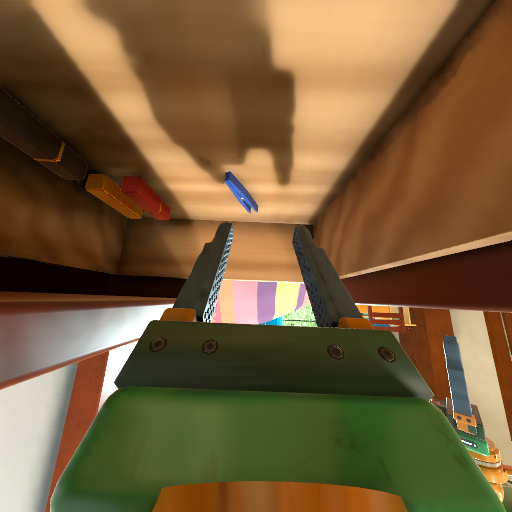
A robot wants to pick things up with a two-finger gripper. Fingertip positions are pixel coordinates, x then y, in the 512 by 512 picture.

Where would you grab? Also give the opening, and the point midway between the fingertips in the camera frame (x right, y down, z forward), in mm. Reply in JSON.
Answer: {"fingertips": [[229, 195], [257, 190]], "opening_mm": 35, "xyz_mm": [-15, -71, 213]}

